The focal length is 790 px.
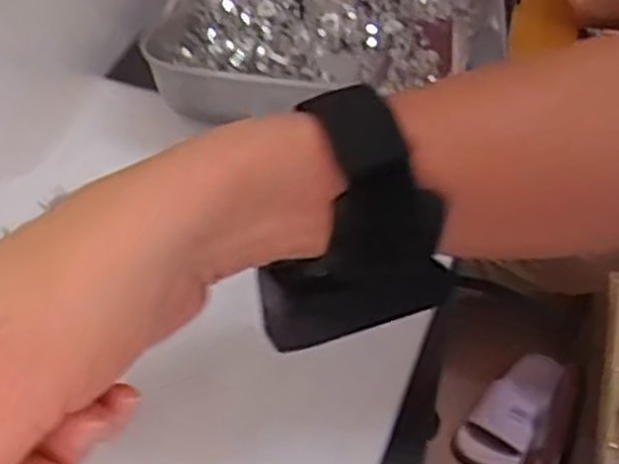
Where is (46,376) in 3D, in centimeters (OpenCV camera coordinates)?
(-7.1, 3.9, 20.9)

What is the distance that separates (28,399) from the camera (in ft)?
0.68

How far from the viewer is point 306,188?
0.775 feet

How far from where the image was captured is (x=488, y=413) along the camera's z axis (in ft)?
3.79

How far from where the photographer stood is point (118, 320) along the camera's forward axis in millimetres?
215

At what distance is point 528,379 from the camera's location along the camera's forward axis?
114.6cm

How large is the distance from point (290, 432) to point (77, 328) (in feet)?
0.43

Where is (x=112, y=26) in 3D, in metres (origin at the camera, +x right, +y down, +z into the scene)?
(-0.129, -0.134, 0.501)

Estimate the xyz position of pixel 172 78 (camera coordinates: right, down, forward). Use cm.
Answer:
(-7.3, -8.2, 41.2)

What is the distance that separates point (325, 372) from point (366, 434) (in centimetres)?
2.9

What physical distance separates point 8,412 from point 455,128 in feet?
0.51

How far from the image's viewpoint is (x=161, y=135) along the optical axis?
430 mm

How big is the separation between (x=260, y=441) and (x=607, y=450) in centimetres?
40.8

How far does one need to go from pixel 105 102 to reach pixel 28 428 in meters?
0.28

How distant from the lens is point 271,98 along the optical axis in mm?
411

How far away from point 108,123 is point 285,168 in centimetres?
24.1

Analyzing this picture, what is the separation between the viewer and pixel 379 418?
1.043ft

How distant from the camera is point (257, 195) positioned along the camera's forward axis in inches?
8.99
